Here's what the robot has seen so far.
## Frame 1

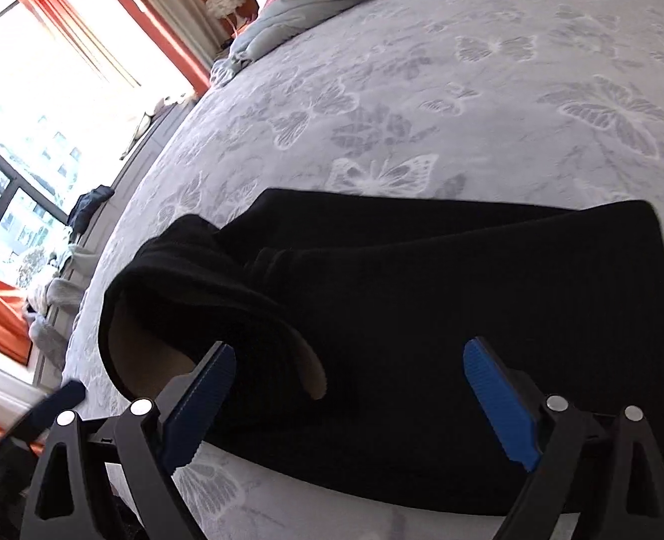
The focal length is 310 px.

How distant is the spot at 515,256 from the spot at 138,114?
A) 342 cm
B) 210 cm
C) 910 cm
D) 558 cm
B) 210 cm
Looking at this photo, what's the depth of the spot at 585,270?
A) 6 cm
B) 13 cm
B) 13 cm
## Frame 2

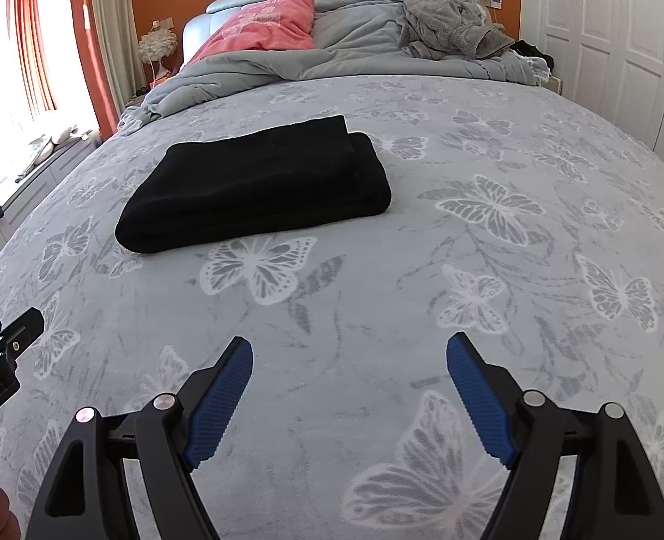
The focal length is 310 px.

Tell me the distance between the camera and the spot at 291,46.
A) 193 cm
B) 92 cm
B) 92 cm
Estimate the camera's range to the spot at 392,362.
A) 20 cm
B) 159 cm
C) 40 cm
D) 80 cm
A) 20 cm
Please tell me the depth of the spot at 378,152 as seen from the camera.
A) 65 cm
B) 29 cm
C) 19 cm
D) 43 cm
D) 43 cm
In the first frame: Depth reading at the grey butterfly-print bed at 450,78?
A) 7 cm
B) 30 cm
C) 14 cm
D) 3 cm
B) 30 cm
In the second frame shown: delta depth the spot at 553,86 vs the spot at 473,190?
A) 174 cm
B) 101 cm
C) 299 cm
B) 101 cm
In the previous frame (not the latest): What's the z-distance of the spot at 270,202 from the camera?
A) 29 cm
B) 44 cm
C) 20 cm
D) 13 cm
A) 29 cm
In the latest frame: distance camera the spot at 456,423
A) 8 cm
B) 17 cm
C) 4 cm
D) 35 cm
B) 17 cm
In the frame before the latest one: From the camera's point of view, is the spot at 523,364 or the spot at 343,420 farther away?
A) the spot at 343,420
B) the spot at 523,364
A) the spot at 343,420
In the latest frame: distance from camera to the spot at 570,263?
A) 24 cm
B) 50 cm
A) 24 cm
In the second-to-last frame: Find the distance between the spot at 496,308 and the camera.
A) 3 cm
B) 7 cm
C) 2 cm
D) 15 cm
D) 15 cm
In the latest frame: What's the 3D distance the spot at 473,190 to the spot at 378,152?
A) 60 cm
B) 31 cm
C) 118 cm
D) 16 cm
D) 16 cm
